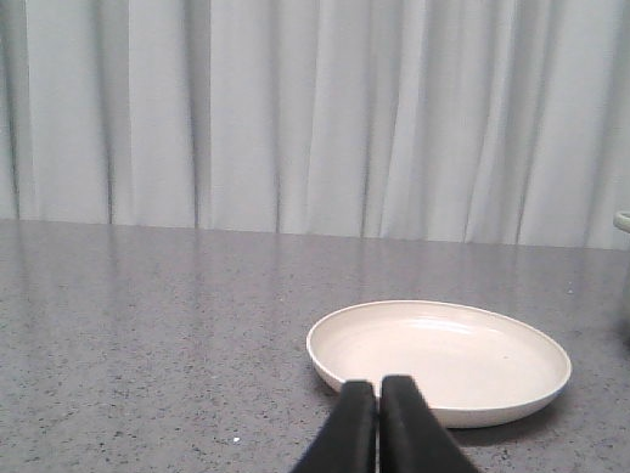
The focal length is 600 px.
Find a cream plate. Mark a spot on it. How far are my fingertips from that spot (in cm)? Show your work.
Where the fingertips would meet: at (379, 414), depth ≈ 12.0 cm
Cream plate: at (438, 358), depth ≈ 48.2 cm
Ahead = object depth - fingertip depth = 48.2 - 12.0 = 36.2 cm
Right of the fingertips ≈ 4.8 cm
Down from the fingertips ≈ 4.5 cm
Distance = sqrt(ahead^2 + right^2 + down^2) = sqrt(36.2^2 + 4.8^2 + 4.5^2) = 36.8 cm
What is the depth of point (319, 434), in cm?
9.5
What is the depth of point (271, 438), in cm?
37.2
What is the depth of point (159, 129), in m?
0.85
